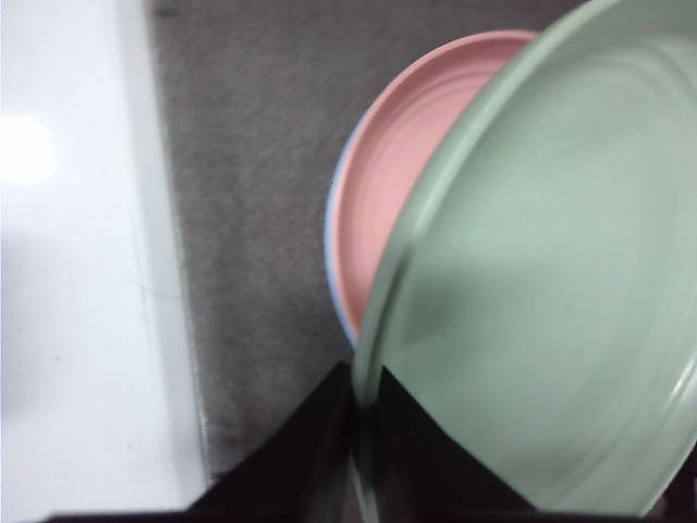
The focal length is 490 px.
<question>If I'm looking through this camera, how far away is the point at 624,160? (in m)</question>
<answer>0.15 meters</answer>
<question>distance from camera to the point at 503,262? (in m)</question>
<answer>0.14 meters</answer>
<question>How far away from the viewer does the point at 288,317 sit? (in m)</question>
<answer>0.25 meters</answer>
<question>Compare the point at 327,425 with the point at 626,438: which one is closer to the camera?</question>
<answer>the point at 327,425</answer>
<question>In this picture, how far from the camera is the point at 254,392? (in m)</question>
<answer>0.25 meters</answer>
